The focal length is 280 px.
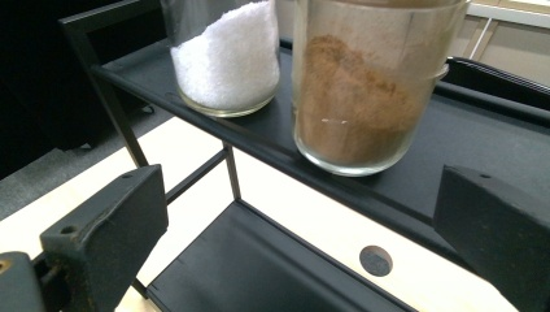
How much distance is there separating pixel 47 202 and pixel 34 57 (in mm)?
803

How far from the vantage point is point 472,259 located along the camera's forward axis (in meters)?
0.079

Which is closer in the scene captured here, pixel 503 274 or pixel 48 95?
pixel 503 274

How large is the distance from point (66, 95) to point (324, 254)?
122.0 cm

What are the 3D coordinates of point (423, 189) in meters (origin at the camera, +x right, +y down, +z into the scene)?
(0.071, 0.016, 0.134)

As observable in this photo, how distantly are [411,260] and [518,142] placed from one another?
1.007 ft

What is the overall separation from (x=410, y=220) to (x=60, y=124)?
1412 millimetres

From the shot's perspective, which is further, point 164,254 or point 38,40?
point 38,40

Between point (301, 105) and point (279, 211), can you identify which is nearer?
point (301, 105)

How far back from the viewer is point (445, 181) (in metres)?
0.088

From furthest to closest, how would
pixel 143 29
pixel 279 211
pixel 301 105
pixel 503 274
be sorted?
pixel 143 29, pixel 279 211, pixel 301 105, pixel 503 274

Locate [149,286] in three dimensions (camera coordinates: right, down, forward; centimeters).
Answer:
(-16.3, 17.1, 36.7)

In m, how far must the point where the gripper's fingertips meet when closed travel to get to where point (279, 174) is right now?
0.416

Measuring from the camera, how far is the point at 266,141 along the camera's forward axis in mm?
155

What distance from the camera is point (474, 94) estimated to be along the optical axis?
0.184m

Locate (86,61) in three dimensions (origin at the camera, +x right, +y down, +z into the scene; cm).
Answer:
(-13.7, -6.8, 20.4)

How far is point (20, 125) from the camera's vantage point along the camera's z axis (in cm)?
106.7

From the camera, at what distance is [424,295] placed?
14.83 inches

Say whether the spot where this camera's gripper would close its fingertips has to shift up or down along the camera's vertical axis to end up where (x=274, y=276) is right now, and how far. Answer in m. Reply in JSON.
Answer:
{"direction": "down", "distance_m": 0.156}

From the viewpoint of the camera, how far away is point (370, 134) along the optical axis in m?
0.116

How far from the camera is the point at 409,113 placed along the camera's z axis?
114mm

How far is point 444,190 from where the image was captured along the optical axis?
0.088 meters

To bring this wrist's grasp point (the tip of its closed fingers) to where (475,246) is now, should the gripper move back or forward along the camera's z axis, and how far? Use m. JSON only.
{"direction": "back", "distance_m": 0.034}

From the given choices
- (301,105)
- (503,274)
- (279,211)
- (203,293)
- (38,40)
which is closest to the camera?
(503,274)

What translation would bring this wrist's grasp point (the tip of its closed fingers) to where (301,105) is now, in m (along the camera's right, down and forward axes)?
(0.003, -0.029, 0.016)

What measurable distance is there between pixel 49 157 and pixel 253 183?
1.230 m

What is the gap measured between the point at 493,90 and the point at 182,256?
2.206 feet
